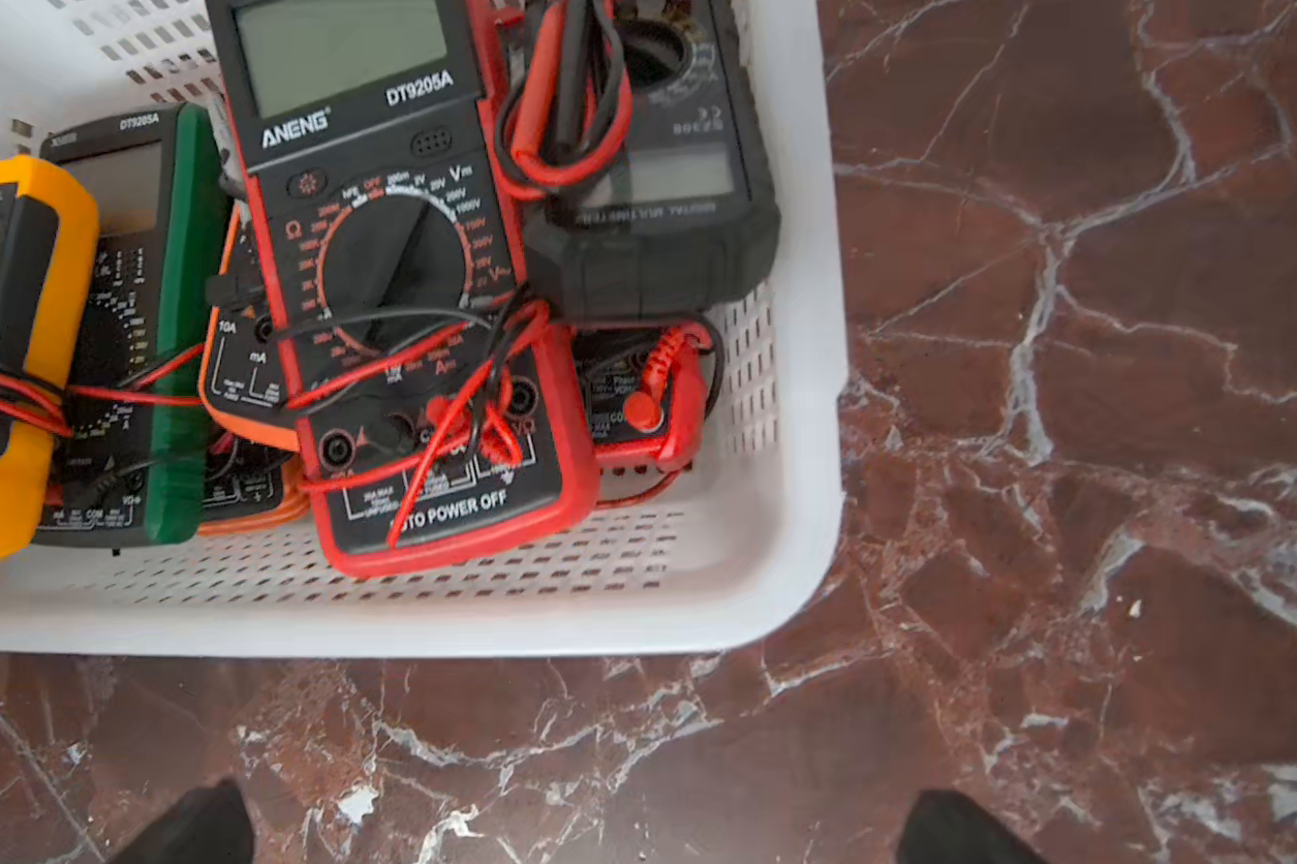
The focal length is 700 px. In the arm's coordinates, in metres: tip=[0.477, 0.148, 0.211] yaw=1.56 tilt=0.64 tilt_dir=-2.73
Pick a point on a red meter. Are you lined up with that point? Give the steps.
Red meter: pixel (396, 226)
Going straight down, the gripper lands at: (681, 664)
Error right in the picture ≈ -0.081 m
Error up in the picture ≈ 0.116 m
Picture right, in the arm's axes = (cos(yaw), sin(yaw)) = (cos(1.56), sin(1.56)) = (0.011, 1.000)
Picture up, in the arm's axes = (-sin(yaw), cos(yaw)) = (-1.000, 0.011)
Move = error right · picture right + error up · picture up = -0.081 · (0.011, 1.000) + 0.116 · (-1.000, 0.011) = (-0.117, -0.080) m
Target = tip + move = (0.477, 0.148) + (-0.117, -0.080) = (0.360, 0.068) m
Length of the move = √((-0.117)² + (-0.080)²) = 0.142 m
Lined up (within 0.02 m)? 0.142 ≥ 0.02, so no
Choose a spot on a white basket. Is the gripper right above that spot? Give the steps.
White basket: pixel (352, 625)
Going straight down, the gripper lands at: (681, 664)
Error right in the picture ≈ -0.101 m
Error up in the picture ≈ 0.004 m
Picture right, in the arm's axes = (cos(yaw), sin(yaw)) = (cos(1.56), sin(1.56)) = (0.011, 1.000)
Picture up, in the arm's axes = (-sin(yaw), cos(yaw)) = (-1.000, 0.011)
Move = error right · picture right + error up · picture up = -0.101 · (0.011, 1.000) + 0.004 · (-1.000, 0.011) = (-0.005, -0.101) m
Target = tip + move = (0.477, 0.148) + (-0.005, -0.101) = (0.472, 0.047) m
Length of the move = √((-0.005)² + (-0.101)²) = 0.101 m
Lined up (within 0.02 m)? 0.101 ≥ 0.02, so no
